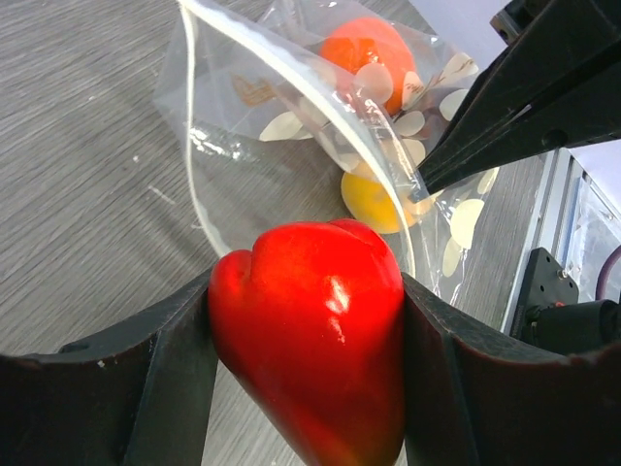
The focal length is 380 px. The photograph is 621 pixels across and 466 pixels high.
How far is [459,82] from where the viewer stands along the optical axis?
253mm

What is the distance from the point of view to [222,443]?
0.191m

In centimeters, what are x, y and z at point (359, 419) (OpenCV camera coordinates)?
(1.2, 4.7, 9.6)

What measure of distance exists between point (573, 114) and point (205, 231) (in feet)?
0.591

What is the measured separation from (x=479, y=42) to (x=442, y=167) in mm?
380

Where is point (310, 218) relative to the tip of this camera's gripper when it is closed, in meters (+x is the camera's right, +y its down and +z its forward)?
(0.002, -0.028, 0.113)

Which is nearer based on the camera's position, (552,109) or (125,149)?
(552,109)

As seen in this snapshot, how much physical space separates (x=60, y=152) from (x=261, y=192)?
0.112m

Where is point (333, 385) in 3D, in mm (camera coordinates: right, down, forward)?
(6, 37, 94)

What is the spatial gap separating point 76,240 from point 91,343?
0.131 m

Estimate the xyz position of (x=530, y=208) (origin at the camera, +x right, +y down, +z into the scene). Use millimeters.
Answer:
(245, -29, 422)

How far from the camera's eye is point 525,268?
0.379 metres

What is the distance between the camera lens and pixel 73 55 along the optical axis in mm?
213

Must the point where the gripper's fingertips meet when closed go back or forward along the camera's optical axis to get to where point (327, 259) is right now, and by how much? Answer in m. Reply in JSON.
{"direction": "back", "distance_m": 0.051}

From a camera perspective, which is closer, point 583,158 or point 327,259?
point 327,259

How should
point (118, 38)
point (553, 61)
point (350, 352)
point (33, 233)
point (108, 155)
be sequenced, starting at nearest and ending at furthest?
point (350, 352), point (553, 61), point (33, 233), point (108, 155), point (118, 38)

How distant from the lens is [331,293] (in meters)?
0.095

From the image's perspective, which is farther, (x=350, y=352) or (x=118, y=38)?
(x=118, y=38)

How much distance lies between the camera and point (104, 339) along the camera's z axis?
0.080m

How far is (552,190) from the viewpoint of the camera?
0.461 metres

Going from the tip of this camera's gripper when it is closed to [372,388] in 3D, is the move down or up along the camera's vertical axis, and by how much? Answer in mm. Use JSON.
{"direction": "down", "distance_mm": 22}

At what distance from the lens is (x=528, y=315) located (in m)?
0.340

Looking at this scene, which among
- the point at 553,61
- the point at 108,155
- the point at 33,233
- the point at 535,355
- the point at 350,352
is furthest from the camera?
the point at 108,155

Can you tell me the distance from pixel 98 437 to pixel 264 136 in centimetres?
22.3

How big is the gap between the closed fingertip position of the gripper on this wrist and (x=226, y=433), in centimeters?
10.4

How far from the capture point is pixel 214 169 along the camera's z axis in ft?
0.777

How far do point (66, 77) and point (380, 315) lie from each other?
0.216 metres
